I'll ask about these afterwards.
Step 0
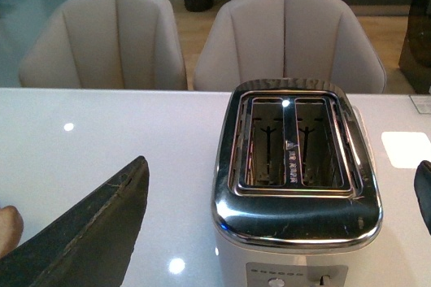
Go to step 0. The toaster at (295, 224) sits 18 cm from the gripper's fingertips.
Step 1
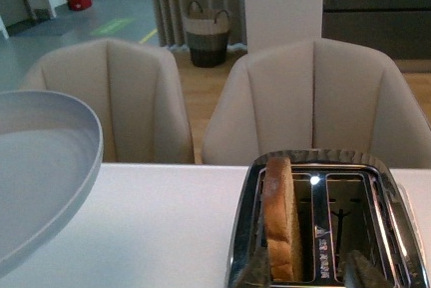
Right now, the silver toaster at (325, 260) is 22 cm from the gripper tips.
